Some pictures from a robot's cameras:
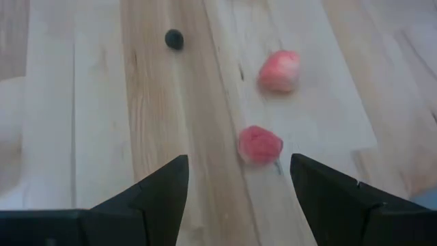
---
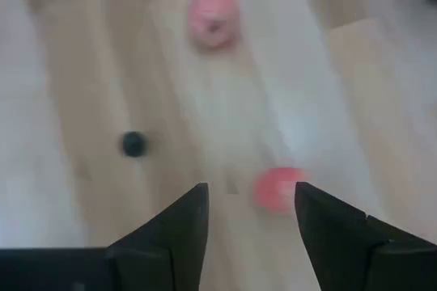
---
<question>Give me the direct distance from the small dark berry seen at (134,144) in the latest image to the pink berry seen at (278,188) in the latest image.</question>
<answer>roughly 0.085m</answer>
